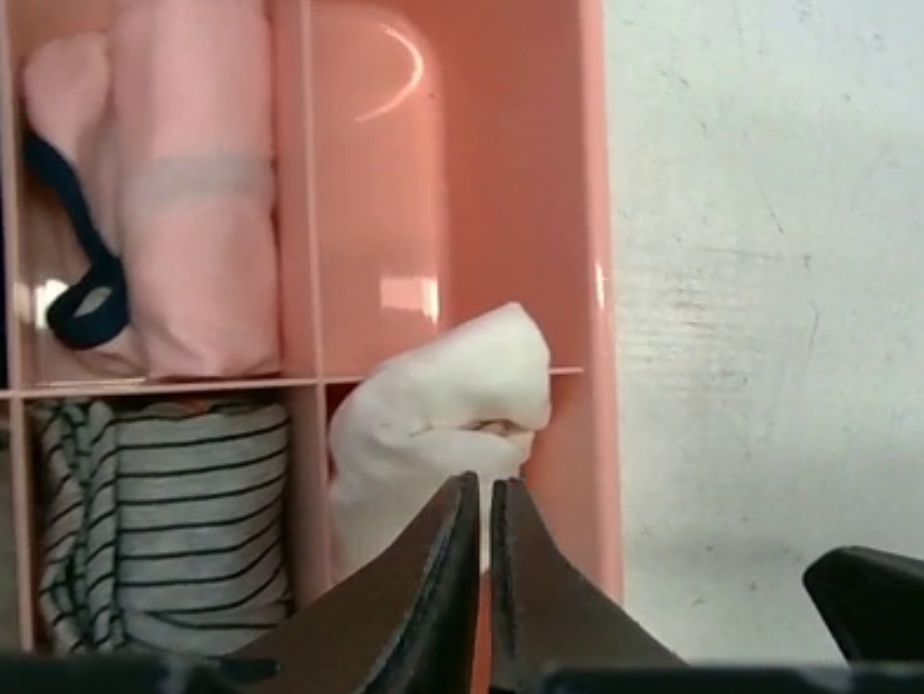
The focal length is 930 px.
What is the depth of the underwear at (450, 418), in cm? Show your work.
Physical size ≈ 5.6 cm
Edge pixels: (330, 490), (548, 360)
Size in pixels = √((548 - 330)² + (490 - 360)²) = 254 px
Depth = focal length · physical size / size in pixels = 930 · 5.6 / 254 = 20.5 cm
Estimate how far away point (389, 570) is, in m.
0.101
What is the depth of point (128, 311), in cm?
21.7
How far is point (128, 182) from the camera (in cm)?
21.1
